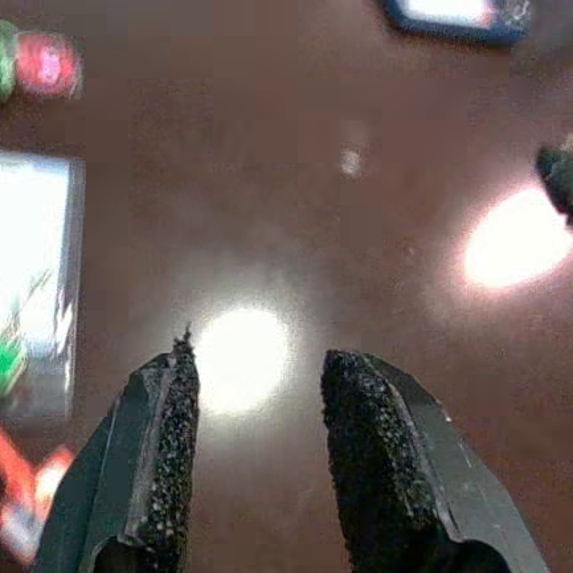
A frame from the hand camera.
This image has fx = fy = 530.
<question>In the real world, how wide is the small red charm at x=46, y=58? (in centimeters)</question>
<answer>3.0 cm</answer>
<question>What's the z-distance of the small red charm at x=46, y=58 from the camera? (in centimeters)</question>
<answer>25.6 cm</answer>
